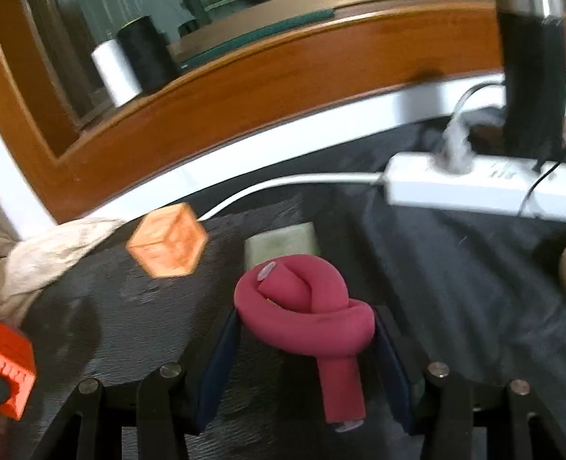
How far from the camera would you say the spot at (518,350) is?

0.119 metres.

How far from the camera would you say the spot at (356,254) is?

0.226 metres.

How far from the camera would you say the spot at (492,204) is?

0.199 metres.

How far from the camera would you say the spot at (429,3) is?

0.269 metres.

